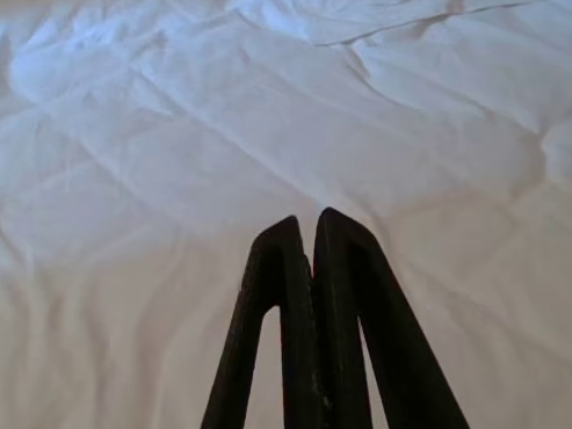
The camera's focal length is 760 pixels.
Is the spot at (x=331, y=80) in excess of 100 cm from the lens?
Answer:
no
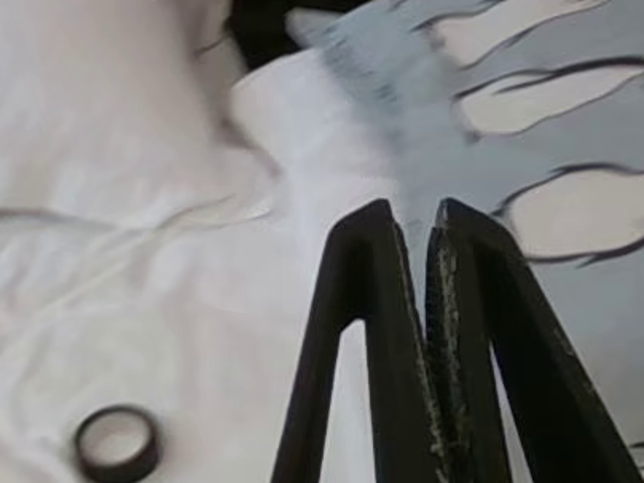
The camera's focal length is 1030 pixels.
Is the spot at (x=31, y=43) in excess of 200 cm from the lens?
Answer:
no
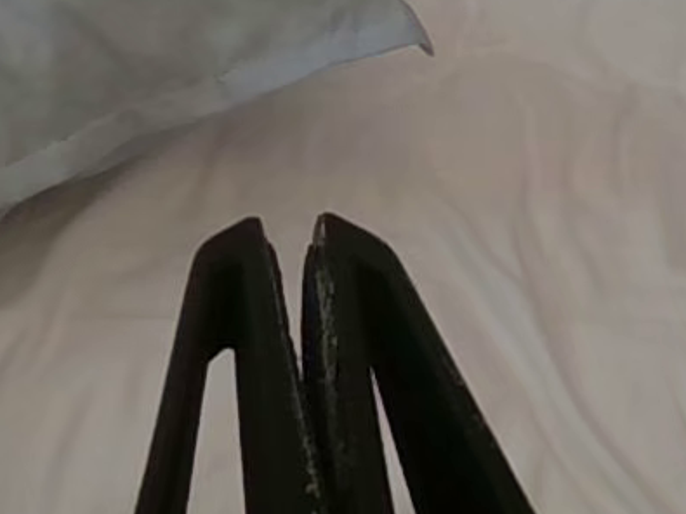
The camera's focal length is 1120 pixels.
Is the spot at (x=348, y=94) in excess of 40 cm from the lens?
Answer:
yes
